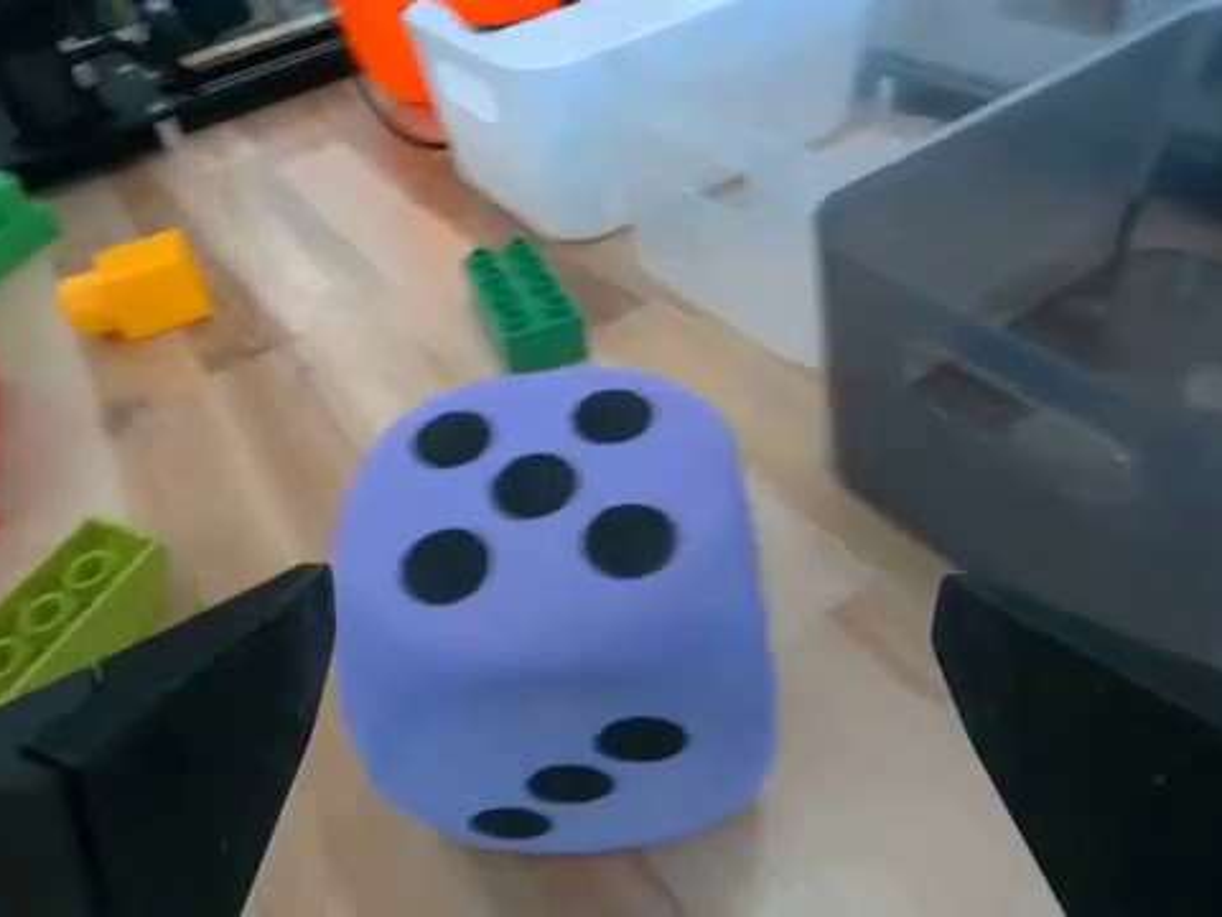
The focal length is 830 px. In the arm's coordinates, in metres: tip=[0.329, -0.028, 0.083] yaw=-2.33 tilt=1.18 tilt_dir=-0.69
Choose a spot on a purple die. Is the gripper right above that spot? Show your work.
Purple die: pixel (556, 673)
Spot straight below the gripper: (689, 885)
Error right in the picture: about -0.015 m
Error up in the picture: about 0.006 m
Picture right, in the arm's axes = (cos(yaw), sin(yaw)) = (cos(-2.33), sin(-2.33)) = (-0.688, -0.725)
Picture up, in the arm's axes = (-sin(yaw), cos(yaw)) = (0.725, -0.688)
Move = error right * picture right + error up * picture up = -0.015 * (-0.688, -0.725) + 0.006 * (0.725, -0.688) = (0.015, 0.007) m
Target = tip + move = (0.329, -0.028) + (0.015, 0.007) = (0.344, -0.021) m
Length of the move = sqrt(0.015^2 + 0.007^2) = 0.017 m
Lined up (within 0.02 m)? 0.017 < 0.02, so yes
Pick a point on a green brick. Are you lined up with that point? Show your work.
Green brick: pixel (528, 314)
Spot straight below the gripper: (689, 885)
Error right in the picture: about -0.035 m
Error up in the picture: about 0.191 m
Picture right, in the arm's axes = (cos(yaw), sin(yaw)) = (cos(-2.33), sin(-2.33)) = (-0.688, -0.725)
Picture up, in the arm's axes = (-sin(yaw), cos(yaw)) = (0.725, -0.688)
Move = error right * picture right + error up * picture up = -0.035 * (-0.688, -0.725) + 0.191 * (0.725, -0.688) = (0.163, -0.106) m
Target = tip + move = (0.329, -0.028) + (0.163, -0.106) = (0.492, -0.134) m
Length of the move = sqrt(0.163^2 + (-0.106)^2) = 0.194 m
Lined up (within 0.02 m)? 0.194 >= 0.02, so no
